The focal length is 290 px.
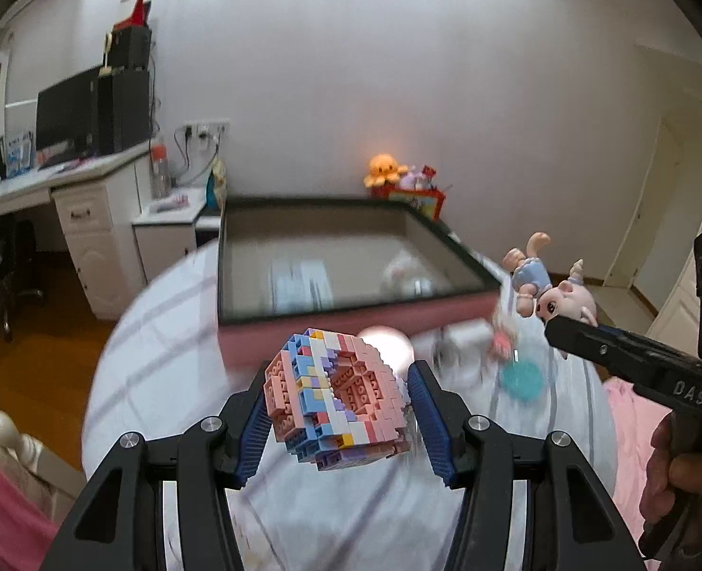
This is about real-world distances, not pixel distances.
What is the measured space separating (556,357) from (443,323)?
0.17 metres

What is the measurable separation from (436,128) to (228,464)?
5.252ft

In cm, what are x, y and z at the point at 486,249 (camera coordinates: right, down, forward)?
(92.3, -24.6, 182.9)

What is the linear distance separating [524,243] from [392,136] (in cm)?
125.2

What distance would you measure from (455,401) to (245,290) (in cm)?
25.6

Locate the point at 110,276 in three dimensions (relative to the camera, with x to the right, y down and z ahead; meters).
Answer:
(-1.011, -0.046, 0.924)

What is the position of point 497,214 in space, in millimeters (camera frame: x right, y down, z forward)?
(946, -456, 1681)

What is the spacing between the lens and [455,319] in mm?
287

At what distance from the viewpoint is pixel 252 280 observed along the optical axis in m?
0.31

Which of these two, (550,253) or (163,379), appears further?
(550,253)

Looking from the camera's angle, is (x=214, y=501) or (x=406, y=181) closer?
(x=214, y=501)

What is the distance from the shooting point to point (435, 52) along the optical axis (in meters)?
1.07

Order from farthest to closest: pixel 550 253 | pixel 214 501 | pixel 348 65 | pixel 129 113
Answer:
pixel 550 253 > pixel 348 65 > pixel 129 113 > pixel 214 501

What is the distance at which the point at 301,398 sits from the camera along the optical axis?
83mm

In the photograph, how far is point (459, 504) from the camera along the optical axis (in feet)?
0.49

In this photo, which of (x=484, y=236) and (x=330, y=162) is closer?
(x=330, y=162)

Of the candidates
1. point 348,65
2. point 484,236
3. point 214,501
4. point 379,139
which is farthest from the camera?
point 484,236

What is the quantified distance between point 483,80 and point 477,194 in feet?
2.27

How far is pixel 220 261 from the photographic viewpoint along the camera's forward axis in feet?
0.80

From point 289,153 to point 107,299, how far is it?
110.8 cm

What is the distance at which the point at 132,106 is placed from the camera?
2.640ft

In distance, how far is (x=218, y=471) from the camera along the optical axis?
0.192 ft

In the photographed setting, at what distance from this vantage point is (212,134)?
1155mm
